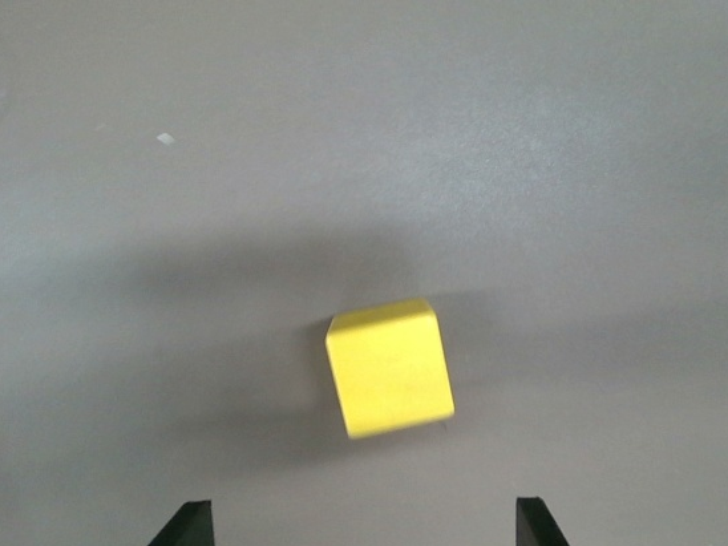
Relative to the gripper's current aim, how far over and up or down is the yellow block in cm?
Go 0.7 cm right and 3.2 cm up.

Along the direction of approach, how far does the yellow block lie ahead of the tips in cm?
6.3 cm forward.

